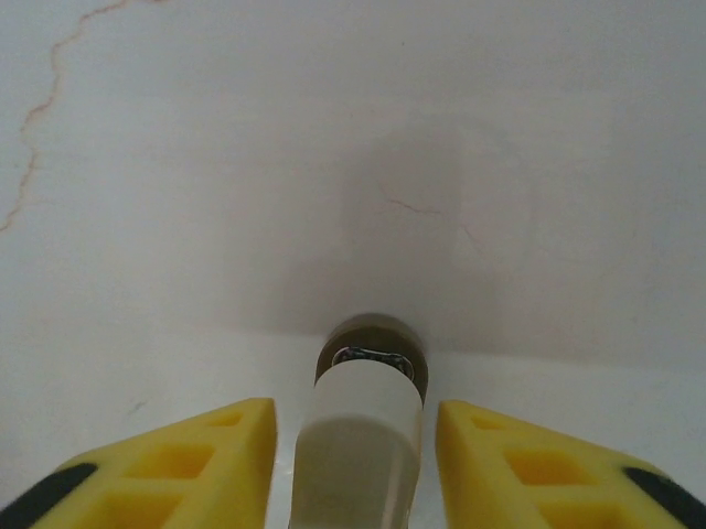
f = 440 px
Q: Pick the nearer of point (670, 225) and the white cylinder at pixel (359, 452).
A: white cylinder at pixel (359, 452)
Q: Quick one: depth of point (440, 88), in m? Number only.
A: 0.098
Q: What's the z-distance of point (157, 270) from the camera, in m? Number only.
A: 0.114
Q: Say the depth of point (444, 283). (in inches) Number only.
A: 4.2
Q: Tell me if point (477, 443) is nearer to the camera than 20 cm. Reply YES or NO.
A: YES
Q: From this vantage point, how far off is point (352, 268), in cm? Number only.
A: 10.8
